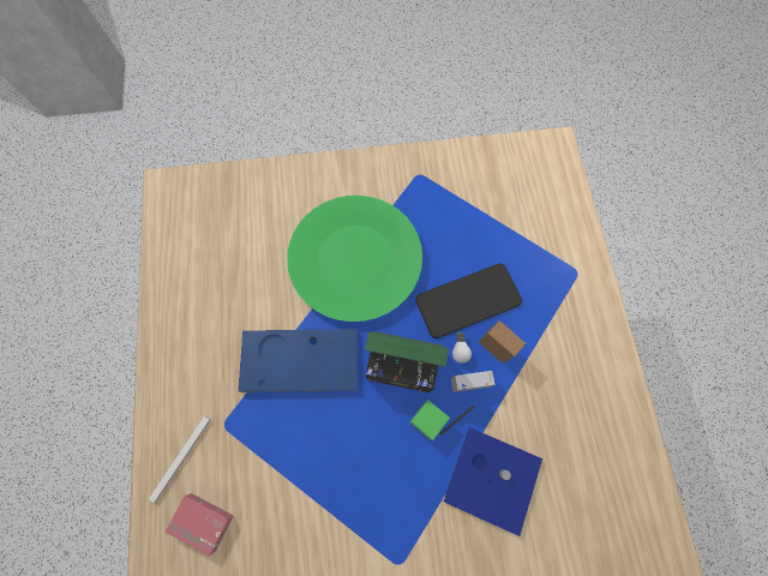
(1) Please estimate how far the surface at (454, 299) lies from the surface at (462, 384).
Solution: About 14.0 centimetres
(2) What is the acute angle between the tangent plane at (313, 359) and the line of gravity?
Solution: About 90 degrees
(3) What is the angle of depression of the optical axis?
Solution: About 73 degrees
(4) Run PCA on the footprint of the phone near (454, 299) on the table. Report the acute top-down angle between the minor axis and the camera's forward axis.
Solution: About 22 degrees
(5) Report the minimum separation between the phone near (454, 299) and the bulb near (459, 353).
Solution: About 0.6 centimetres
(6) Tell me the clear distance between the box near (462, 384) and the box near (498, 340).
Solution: About 2.9 centimetres
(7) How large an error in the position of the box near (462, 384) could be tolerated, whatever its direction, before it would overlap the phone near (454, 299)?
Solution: About 6.4 centimetres
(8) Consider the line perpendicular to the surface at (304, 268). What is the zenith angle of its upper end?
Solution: About 24 degrees
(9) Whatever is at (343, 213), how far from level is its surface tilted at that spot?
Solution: About 24 degrees
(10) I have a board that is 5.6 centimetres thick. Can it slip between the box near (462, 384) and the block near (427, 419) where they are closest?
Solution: Nope
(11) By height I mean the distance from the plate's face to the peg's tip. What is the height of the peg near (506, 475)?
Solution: About 1.4 centimetres
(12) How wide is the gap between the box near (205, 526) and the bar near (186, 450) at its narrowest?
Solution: About 3.6 centimetres
